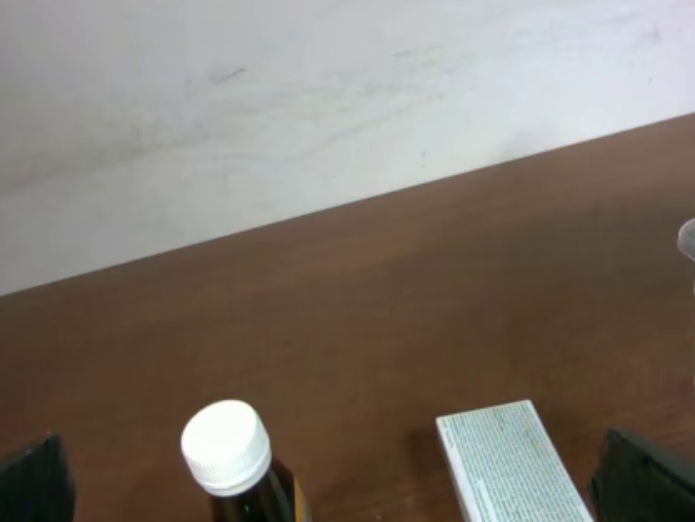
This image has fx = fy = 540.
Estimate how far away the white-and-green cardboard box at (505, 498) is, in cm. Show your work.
Real size ≈ 5.1 cm
Edge pixels: (464, 513), (568, 477)
Size in pixels = sqrt((568 - 464)^2 + (513 - 477)^2) = 110 px
Depth = focal length * real size / size in pixels = 540 * 5.1 / 110 = 25.0 cm
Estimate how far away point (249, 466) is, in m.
0.172
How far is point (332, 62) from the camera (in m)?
0.572
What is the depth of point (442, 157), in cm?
63.3
